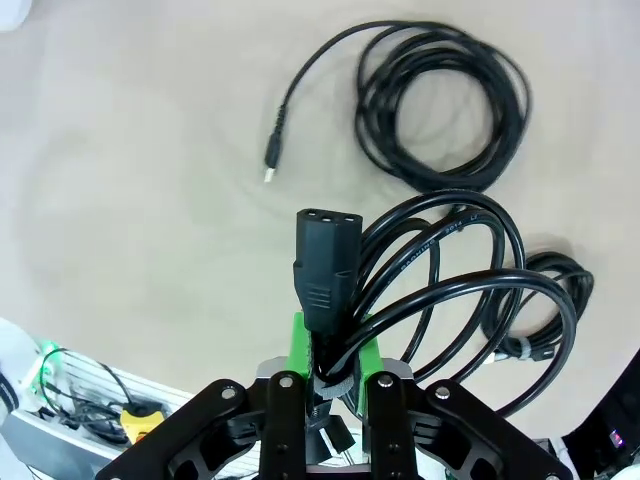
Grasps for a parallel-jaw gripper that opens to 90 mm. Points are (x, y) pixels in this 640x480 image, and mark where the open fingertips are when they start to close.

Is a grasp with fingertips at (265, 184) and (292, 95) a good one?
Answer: No

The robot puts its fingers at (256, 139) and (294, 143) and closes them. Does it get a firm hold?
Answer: Yes

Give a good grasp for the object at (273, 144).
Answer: [[256, 138], [295, 145]]

